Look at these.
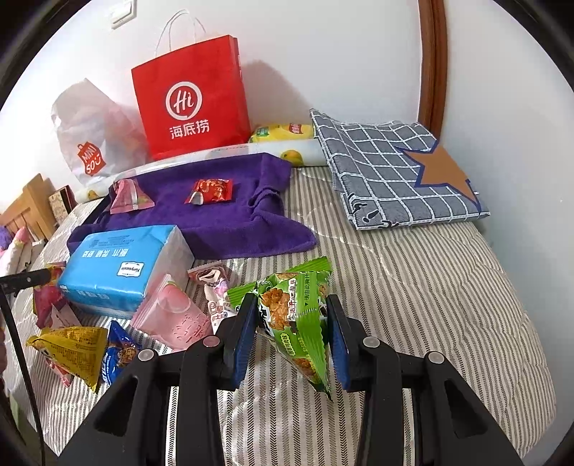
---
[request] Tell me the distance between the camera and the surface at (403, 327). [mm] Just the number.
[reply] 165
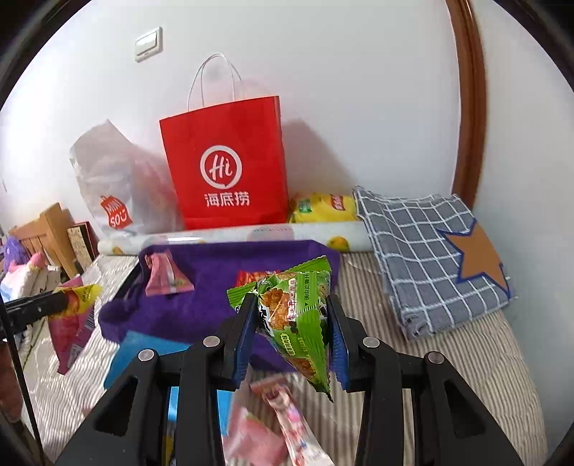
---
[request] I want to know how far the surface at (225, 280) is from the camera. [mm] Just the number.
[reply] 345
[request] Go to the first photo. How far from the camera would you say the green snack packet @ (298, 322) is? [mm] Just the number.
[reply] 96
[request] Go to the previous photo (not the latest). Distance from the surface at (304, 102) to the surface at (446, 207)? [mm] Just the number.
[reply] 405
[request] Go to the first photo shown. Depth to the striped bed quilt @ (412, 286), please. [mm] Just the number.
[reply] 197
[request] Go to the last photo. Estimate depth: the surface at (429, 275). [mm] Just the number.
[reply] 288
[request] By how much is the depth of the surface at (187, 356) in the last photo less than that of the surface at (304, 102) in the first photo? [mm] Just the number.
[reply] 394
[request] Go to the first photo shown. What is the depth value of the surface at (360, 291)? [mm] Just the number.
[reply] 197
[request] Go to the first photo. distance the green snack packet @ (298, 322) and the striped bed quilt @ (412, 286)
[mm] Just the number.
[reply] 156
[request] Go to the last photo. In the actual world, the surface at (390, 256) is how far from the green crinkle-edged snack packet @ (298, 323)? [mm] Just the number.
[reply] 242
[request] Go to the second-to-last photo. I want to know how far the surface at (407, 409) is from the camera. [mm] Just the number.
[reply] 112
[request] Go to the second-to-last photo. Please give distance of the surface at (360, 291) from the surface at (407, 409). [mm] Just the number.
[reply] 118
